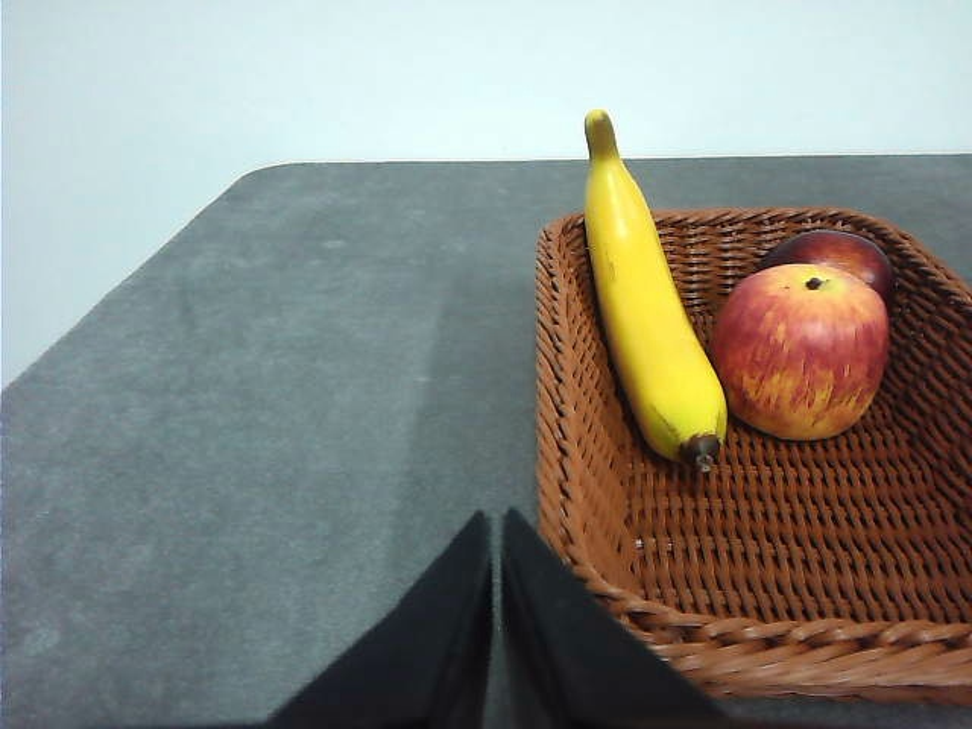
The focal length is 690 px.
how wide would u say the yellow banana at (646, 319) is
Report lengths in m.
0.037 metres

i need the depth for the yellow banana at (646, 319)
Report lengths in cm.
31.5 centimetres

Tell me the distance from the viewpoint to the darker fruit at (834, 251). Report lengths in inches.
12.9 inches

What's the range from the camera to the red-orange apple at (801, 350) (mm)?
275 millimetres

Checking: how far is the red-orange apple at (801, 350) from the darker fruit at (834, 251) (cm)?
8.2 centimetres

